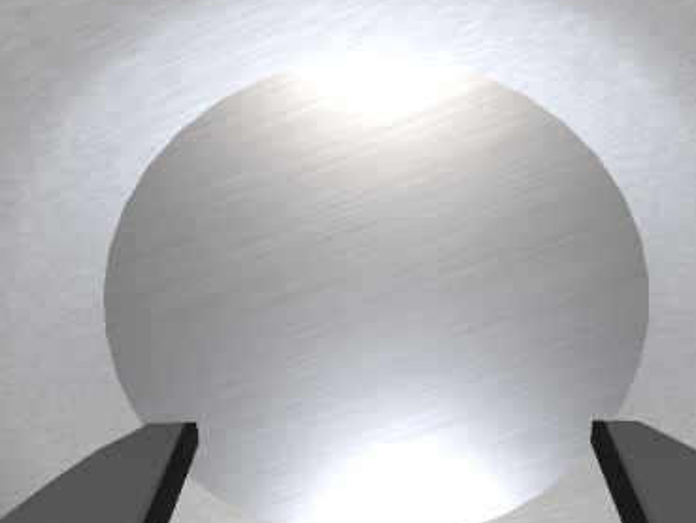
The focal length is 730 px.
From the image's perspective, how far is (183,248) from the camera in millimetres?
190

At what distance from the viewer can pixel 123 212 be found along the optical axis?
186 mm

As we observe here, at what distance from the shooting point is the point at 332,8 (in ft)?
0.524

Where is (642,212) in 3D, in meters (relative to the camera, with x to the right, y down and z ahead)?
(0.074, -0.012, 0.180)

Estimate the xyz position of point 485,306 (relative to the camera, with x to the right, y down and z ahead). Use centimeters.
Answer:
(3.6, 1.2, 19.3)

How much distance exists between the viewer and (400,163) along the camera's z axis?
17.8cm

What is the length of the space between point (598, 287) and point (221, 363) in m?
0.103

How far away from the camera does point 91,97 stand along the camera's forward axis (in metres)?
0.168

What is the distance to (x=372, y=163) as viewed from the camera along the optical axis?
0.584ft

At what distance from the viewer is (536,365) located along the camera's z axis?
0.656 feet

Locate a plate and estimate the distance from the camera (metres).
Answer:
[370, 210], 0.183 metres

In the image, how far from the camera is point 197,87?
0.560 feet
